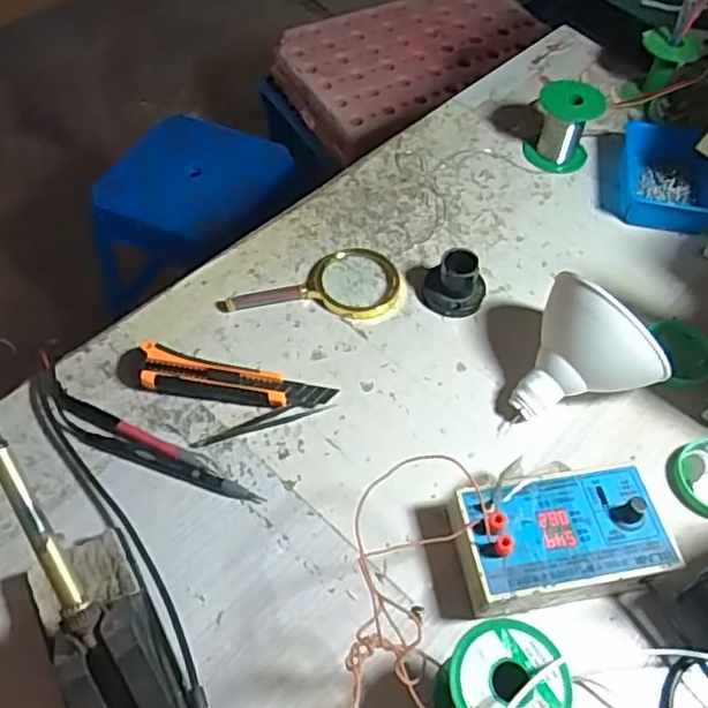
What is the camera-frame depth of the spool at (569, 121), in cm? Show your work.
Edges: (579, 81), (550, 172)
Real size across the line of sight ≈ 10.4 cm
Size in the image = √((579 − 550)² + (172 − 81)²) = 96 px
Focal length ≈ 670 px
Depth = focal length × real size / size in the image = 670 × 10.4 / 96 = 72.6 cm
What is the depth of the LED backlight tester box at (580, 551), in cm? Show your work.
Edges: (459, 560), (662, 520)
Real size across the line of sight ≈ 14.4 cm
Size in the image = √((662 − 459)² + (560 − 520)²) = 207 px
Depth = focal length × real size / size in the image = 670 × 14.4 / 207 = 46.6 cm
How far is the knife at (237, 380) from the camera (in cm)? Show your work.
Edges: (120, 358), (319, 407)
Real size across the line of sight ≈ 16.9 cm
Size in the image = √((319 − 120)² + (407 − 358)²) = 205 px
Depth = focal length × real size / size in the image = 670 × 16.9 / 205 = 55.2 cm
